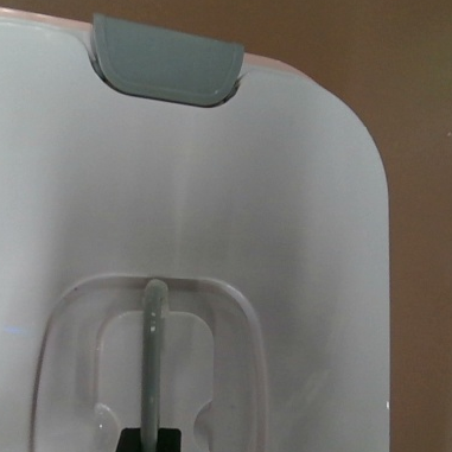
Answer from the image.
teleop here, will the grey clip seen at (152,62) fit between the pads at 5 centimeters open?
Yes

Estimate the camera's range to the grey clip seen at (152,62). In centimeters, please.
18 centimeters

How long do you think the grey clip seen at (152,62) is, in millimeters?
58 millimeters

